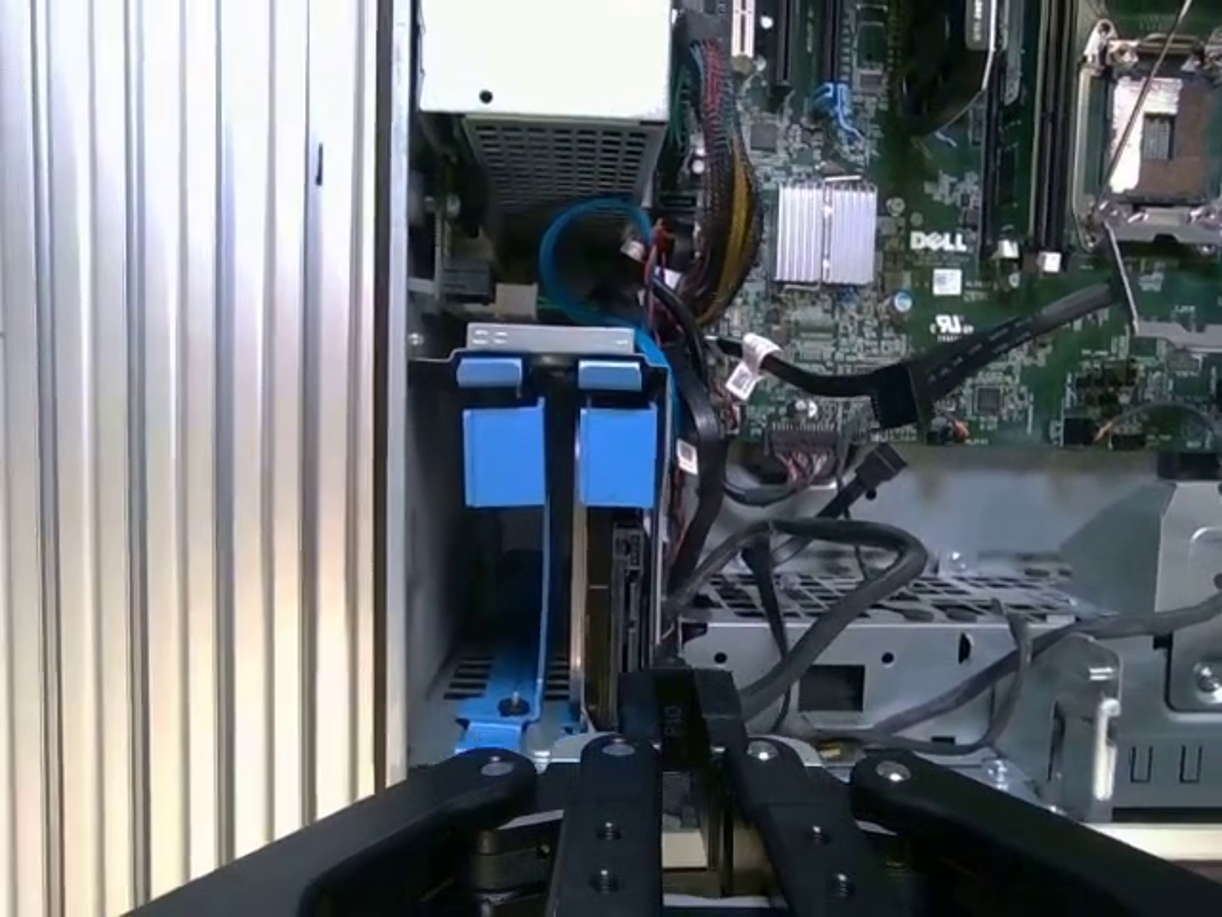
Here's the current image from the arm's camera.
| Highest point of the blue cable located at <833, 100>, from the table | 36 mm |
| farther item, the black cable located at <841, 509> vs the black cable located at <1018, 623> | The black cable located at <841, 509> |
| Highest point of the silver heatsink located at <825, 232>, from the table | 26 mm |
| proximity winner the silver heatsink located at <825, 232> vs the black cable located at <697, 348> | The black cable |
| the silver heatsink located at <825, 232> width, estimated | 44 mm |
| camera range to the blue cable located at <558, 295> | 257 mm |
